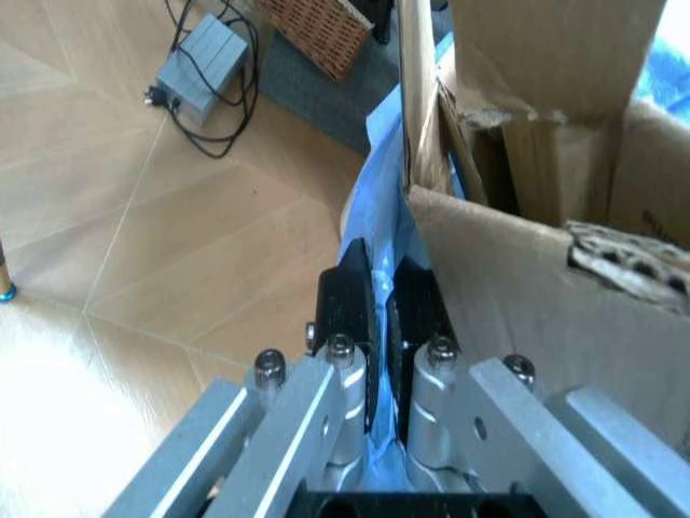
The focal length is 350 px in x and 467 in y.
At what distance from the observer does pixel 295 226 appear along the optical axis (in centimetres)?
95.2

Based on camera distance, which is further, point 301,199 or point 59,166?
point 301,199

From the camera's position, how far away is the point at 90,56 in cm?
86.2

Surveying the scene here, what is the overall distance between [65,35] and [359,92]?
76.5cm

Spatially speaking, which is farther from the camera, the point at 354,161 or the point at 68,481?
the point at 354,161

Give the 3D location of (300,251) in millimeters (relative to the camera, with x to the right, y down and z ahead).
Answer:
(-111, -18, 932)

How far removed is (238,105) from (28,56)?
0.471 m

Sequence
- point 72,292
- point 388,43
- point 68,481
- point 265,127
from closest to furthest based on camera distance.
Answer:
point 68,481 < point 72,292 < point 265,127 < point 388,43

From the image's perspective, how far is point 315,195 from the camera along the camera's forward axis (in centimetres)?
101.0

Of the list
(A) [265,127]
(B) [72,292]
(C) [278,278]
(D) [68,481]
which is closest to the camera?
(D) [68,481]

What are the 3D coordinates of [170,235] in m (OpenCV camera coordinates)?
(-0.397, -0.044, 0.808)

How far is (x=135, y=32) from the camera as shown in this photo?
0.935 metres

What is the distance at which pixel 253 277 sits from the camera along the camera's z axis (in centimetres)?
85.9

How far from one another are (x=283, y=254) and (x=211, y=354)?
0.258 m

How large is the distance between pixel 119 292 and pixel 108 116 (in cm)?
34.3

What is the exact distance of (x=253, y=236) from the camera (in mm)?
892

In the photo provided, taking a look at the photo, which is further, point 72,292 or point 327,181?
point 327,181

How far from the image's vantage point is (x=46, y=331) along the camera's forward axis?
65.7cm

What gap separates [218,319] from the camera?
2.602ft

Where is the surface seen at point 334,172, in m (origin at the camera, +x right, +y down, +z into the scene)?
(-0.022, -0.203, 1.068)

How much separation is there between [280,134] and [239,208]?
0.768ft

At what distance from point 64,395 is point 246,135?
0.614 metres

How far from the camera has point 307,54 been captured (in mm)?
985
